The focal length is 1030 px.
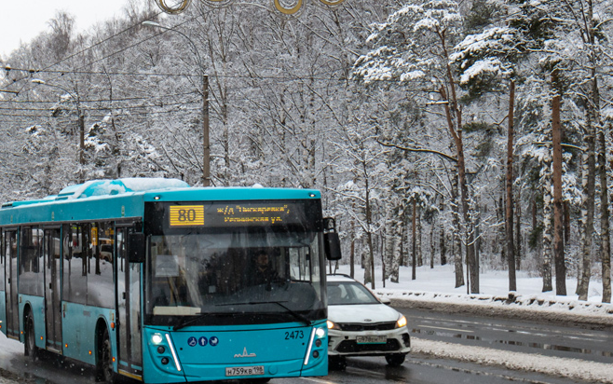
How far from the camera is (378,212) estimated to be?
42.3 metres

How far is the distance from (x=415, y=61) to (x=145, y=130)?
2738 centimetres

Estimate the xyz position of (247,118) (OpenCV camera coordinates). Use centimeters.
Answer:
(-251, -309, 4362)

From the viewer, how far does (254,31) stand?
42.9 m

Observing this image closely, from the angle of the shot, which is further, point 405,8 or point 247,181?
point 247,181

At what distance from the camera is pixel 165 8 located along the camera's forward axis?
64.9 ft

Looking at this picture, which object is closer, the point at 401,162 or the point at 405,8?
the point at 405,8

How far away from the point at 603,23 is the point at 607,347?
14.6m

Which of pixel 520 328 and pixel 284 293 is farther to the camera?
pixel 520 328

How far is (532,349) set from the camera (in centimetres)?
1899

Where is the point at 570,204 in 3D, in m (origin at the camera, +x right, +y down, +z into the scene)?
(12.55, 0.54, 51.34)

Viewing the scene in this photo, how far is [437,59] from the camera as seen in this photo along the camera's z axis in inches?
1398

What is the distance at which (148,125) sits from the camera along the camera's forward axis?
58.9 meters

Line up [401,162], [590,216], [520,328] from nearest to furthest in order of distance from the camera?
[520,328] < [590,216] < [401,162]

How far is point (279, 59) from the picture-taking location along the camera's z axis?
40.9 m

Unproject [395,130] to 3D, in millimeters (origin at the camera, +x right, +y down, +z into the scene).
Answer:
(3469, -2464, 41280)

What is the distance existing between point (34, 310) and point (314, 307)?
6575 mm

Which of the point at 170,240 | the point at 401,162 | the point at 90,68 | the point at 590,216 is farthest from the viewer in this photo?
the point at 90,68

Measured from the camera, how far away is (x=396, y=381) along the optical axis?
1498 centimetres

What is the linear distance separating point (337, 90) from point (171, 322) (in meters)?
28.3

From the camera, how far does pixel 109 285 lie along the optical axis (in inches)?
558

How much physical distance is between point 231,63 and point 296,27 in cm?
368

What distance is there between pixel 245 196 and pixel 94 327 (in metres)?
3.16
